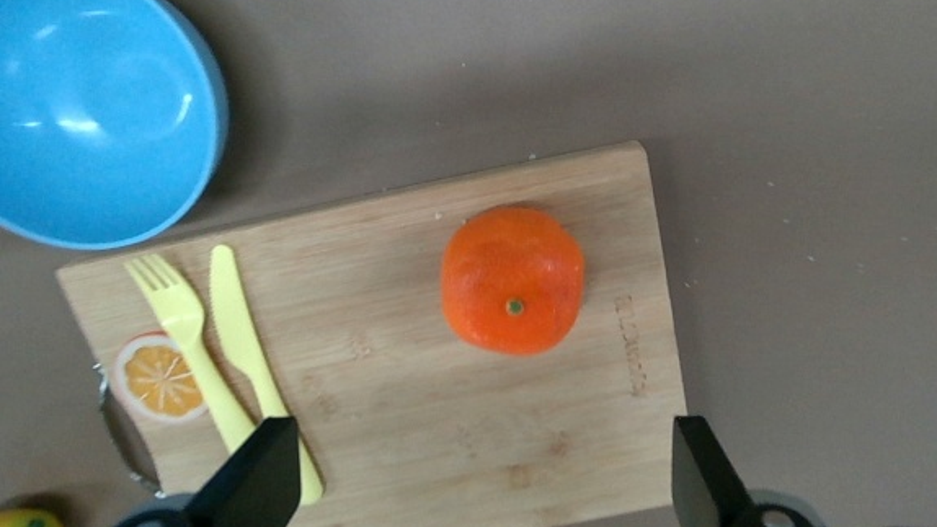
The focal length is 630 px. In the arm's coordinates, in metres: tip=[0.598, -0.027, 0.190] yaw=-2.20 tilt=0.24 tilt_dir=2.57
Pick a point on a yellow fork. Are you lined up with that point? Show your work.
Yellow fork: at (188, 340)
Spot straight below the gripper: (501, 219)
Gap right in the picture ~ -0.176 m
Gap up in the picture ~ -0.076 m
Picture right, in the arm's axes = (cos(yaw), sin(yaw)) = (cos(-2.20), sin(-2.20)) = (-0.589, -0.808)
Picture up, in the arm's axes = (-sin(yaw), cos(yaw)) = (0.808, -0.589)
Move = gap right * picture right + gap up * picture up = -0.176 * (-0.589, -0.808) + (-0.076) * (0.808, -0.589) = (0.042, 0.187) m
New position = tip + move = (0.598, -0.027) + (0.042, 0.187) = (0.640, 0.160) m
Distance to move = sqrt(0.042**2 + 0.187**2) = 0.192 m
Lined up (within 0.02 m)? 0.192 >= 0.02, so no
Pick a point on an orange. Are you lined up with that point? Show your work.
Orange: at (515, 281)
Spot straight below the gripper: (501, 219)
Gap right in the picture ~ 0.006 m
Gap up in the picture ~ -0.022 m
Picture right, in the arm's axes = (cos(yaw), sin(yaw)) = (cos(-2.20), sin(-2.20)) = (-0.589, -0.808)
Picture up, in the arm's axes = (-sin(yaw), cos(yaw)) = (0.808, -0.589)
Move = gap right * picture right + gap up * picture up = 0.006 * (-0.589, -0.808) + (-0.022) * (0.808, -0.589) = (-0.021, 0.008) m
New position = tip + move = (0.598, -0.027) + (-0.021, 0.008) = (0.577, -0.019) m
Distance to move = sqrt((-0.021)**2 + 0.008**2) = 0.022 m
Lined up (within 0.02 m)? 0.022 >= 0.02, so no
